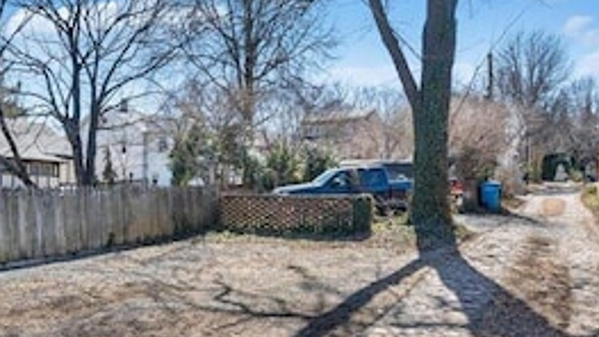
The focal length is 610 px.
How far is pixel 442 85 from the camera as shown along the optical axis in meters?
11.7

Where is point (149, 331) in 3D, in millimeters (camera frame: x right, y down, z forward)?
(-1189, 1280, 4650)

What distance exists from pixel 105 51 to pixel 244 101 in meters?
5.18

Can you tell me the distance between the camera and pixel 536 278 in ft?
25.9

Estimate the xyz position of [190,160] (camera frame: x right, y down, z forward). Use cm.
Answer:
(-329, -23, 1781)

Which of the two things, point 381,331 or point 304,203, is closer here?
point 381,331

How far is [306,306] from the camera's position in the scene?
19.4ft

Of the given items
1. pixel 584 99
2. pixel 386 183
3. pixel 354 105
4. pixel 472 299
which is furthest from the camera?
pixel 584 99

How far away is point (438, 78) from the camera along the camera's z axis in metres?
11.7

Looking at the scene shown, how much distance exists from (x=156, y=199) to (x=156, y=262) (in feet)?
11.7

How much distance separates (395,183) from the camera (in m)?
17.7

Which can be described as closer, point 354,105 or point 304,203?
point 304,203

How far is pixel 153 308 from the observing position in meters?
5.50

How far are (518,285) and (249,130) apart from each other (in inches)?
493

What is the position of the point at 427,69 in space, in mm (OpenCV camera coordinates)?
(2199, -1780, 11787)

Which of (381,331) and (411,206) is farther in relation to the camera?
(411,206)

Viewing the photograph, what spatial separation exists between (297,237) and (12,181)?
853 inches

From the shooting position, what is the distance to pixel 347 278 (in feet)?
24.6

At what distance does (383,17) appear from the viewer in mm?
11879

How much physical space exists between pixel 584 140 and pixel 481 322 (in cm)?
5274

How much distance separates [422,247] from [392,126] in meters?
21.2

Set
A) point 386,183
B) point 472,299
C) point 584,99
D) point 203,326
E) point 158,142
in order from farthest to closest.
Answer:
point 584,99 > point 158,142 > point 386,183 > point 472,299 > point 203,326

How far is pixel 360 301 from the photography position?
6.24 metres
